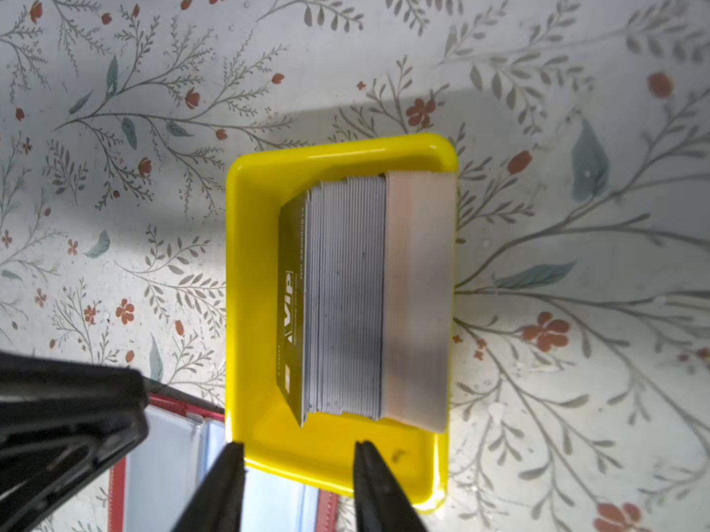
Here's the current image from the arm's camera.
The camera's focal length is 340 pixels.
> Range to the black VIP card located at <290, 309>?
around 0.149m
> How much is the distance from the black VIP card located at <290, 309> to the spot at pixel <699, 172>?
around 0.161m
> Between the spot at pixel <200, 62> and the spot at pixel <699, 172>, which is at greater depth?
the spot at pixel <200, 62>
> Less than 0.39m from the camera: is that where the spot at pixel <207, 13> is?
yes
> how far the spot at pixel <207, 13> from the spot at pixel <200, 62>
around 0.026m
> How far away from the viewer does the spot at pixel <669, 309> sit?
around 0.148m
